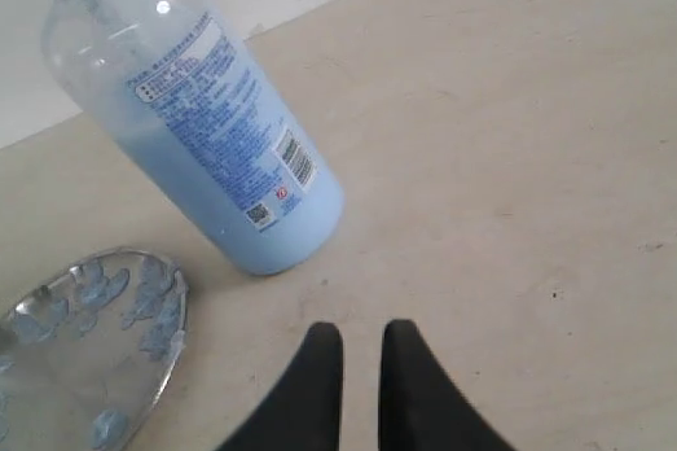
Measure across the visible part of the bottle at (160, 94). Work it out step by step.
True size ≈ 8.0 cm
Endpoints: (113, 139), (229, 31)
Size in pixels = sqrt((229 - 113)^2 + (139 - 31)^2) = 158 px
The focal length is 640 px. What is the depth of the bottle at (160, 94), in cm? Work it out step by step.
Depth = focal length * true size / size in pixels = 640 * 8.0 / 158 = 32.4 cm
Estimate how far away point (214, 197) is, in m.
0.35
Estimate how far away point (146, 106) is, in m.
0.31
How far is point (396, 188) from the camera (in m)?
0.40
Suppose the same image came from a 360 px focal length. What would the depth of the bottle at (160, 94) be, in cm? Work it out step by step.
Depth = focal length * true size / size in pixels = 360 * 8.0 / 158 = 18.2 cm
